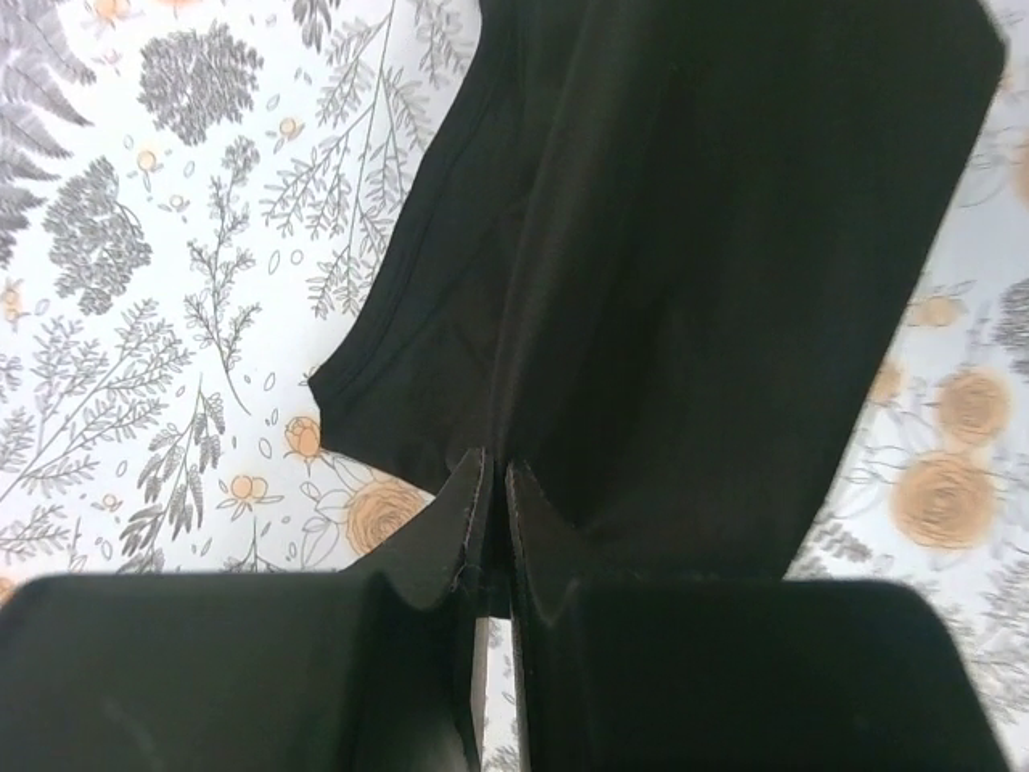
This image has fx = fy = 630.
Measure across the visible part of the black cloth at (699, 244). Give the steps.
Real size ≈ 21.4 cm
Opposite edges: (436, 136), (896, 325)
Size in the image = √((896 - 436)² + (325 - 136)²) = 497 px
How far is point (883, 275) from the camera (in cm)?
26.2
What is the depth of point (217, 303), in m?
0.296
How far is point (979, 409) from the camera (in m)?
0.261
